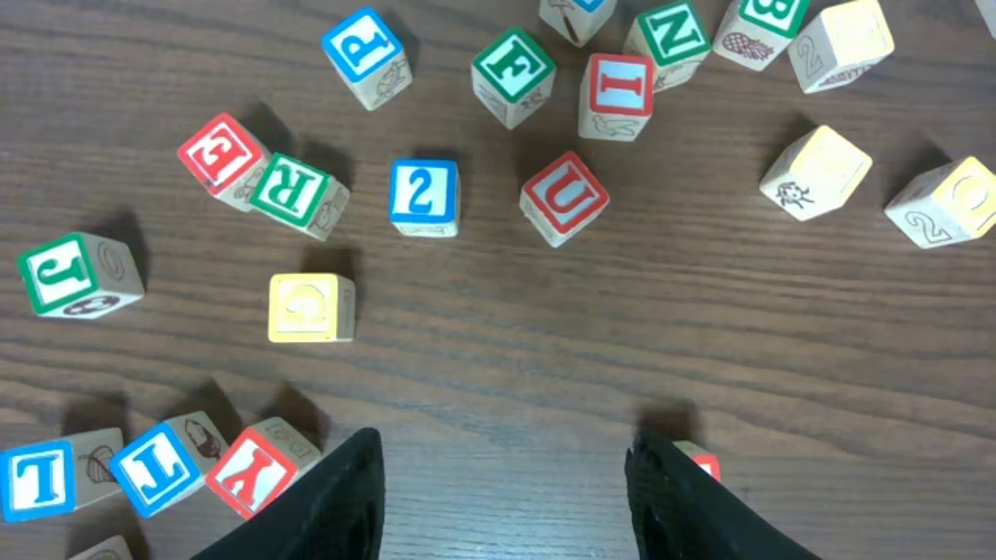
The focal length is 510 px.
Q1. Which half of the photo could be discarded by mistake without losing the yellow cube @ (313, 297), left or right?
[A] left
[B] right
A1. [B] right

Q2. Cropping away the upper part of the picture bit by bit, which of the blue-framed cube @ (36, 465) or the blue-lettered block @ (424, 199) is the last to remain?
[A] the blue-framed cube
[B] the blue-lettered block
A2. [A] the blue-framed cube

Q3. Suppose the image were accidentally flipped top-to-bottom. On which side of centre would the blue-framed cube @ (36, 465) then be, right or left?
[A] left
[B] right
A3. [A] left

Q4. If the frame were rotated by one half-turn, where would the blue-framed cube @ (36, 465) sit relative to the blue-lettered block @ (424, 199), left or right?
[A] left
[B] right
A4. [B] right

